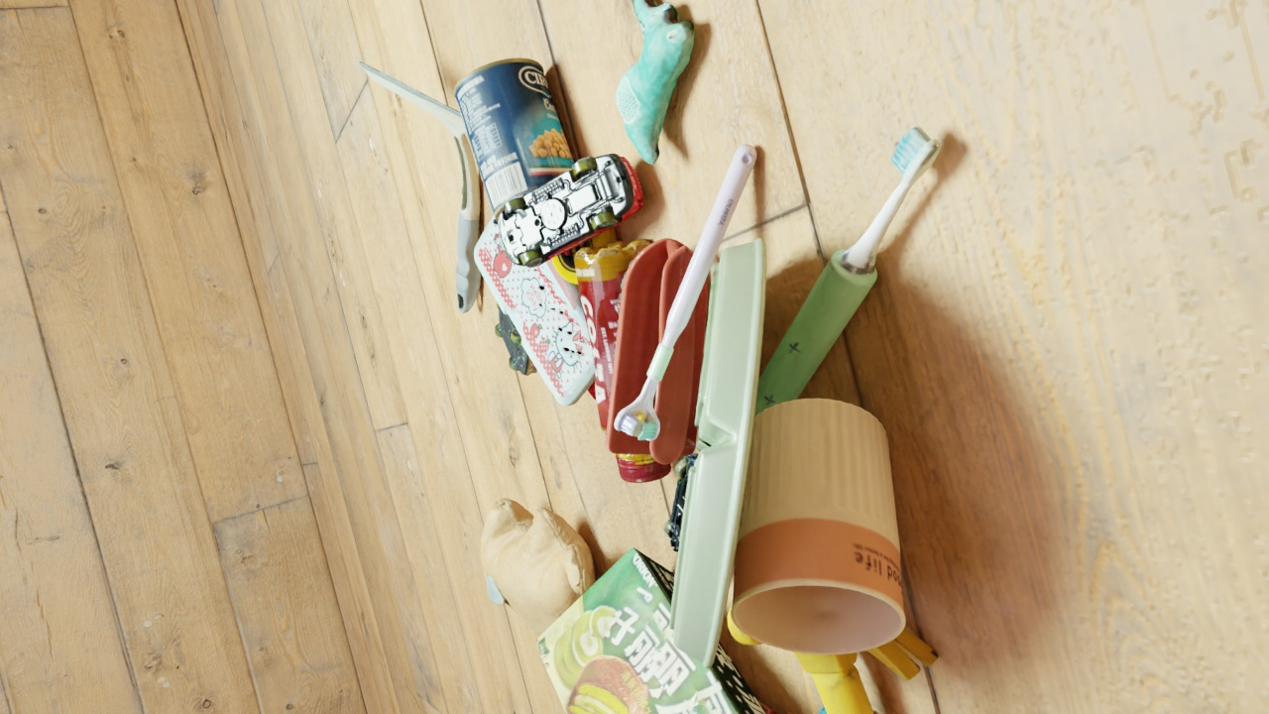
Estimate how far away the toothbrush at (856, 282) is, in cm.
49.0
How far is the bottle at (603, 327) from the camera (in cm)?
66.7
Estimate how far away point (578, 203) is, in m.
0.64
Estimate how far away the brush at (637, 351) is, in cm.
60.4
